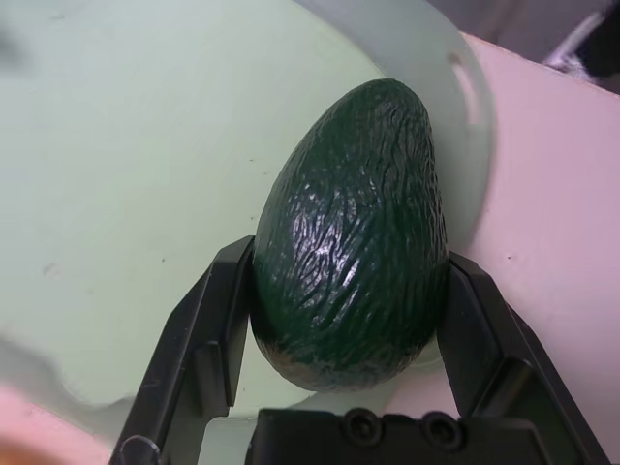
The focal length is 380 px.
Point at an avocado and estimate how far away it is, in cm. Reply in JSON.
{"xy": [352, 249], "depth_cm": 9.1}
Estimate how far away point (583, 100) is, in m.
0.137
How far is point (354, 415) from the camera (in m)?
0.060
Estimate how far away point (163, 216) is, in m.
0.164
